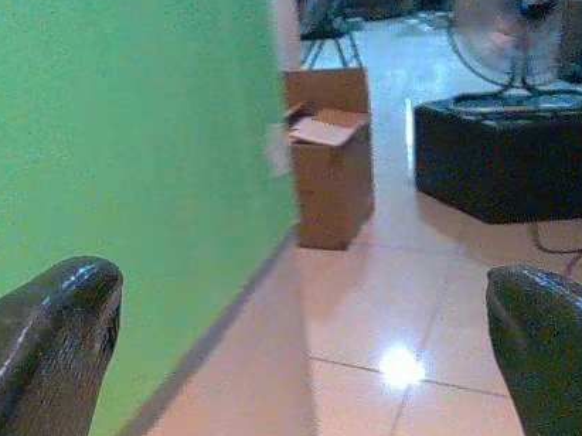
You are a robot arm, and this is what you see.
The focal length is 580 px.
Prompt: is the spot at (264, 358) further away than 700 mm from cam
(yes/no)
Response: no

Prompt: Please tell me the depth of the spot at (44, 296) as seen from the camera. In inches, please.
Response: approx. 3.2 in

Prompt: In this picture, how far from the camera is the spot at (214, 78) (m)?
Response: approx. 0.403 m

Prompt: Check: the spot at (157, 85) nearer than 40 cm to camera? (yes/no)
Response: yes

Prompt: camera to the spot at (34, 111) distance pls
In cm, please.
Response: approx. 26.2 cm

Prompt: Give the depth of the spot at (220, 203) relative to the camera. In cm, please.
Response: approx. 41.9 cm

